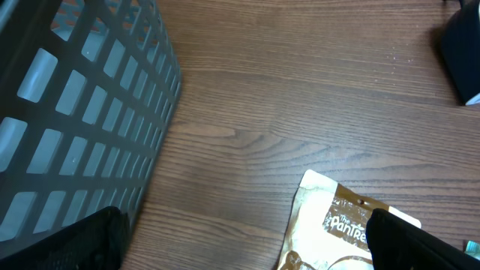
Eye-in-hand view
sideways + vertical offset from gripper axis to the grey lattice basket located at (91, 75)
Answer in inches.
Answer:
left by 4.0; up by 1.4
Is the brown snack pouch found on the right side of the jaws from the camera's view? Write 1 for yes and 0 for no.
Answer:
1
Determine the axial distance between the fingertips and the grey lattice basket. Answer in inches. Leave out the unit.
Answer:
3.7
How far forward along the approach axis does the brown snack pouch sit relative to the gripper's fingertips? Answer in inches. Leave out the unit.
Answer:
5.5
